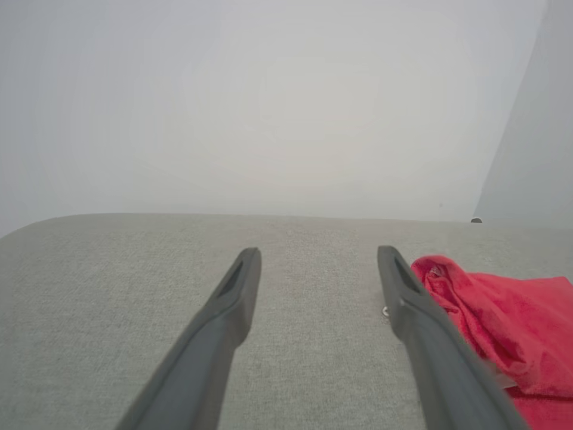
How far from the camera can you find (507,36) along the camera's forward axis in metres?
0.526

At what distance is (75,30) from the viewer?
0.539 m

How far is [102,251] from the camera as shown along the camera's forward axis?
1.277 ft

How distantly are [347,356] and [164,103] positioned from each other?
22.67 inches

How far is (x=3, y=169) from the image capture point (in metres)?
0.665

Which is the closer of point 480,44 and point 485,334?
point 485,334

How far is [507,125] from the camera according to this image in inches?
24.06

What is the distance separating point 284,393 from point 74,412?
142 millimetres

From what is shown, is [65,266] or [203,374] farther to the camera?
[65,266]

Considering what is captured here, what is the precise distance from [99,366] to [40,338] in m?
0.070

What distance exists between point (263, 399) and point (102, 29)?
0.644 metres

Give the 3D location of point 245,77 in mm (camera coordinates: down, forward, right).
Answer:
(-269, 579, -80)

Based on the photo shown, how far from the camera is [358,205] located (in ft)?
2.343

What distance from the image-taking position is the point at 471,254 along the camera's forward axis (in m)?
0.373

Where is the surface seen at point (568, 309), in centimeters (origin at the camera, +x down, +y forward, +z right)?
(8.3, 22.1, 24.3)

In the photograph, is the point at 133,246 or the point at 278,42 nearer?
the point at 133,246

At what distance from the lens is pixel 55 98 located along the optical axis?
0.599 m

